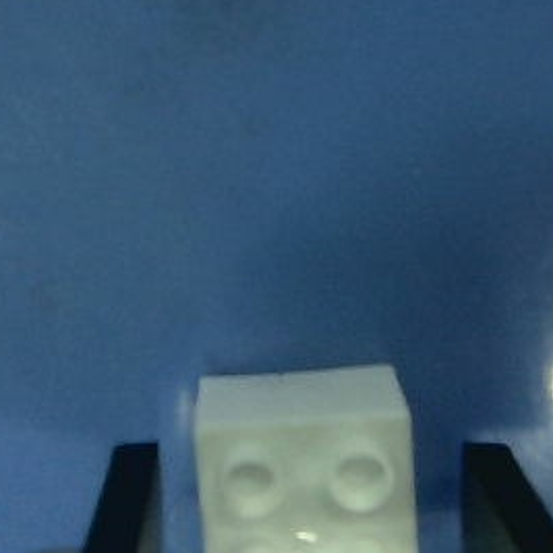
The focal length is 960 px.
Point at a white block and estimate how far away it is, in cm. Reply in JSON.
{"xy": [303, 452], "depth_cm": 14.1}
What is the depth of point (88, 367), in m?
0.160
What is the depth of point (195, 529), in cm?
16.4
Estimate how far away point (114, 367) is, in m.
0.160
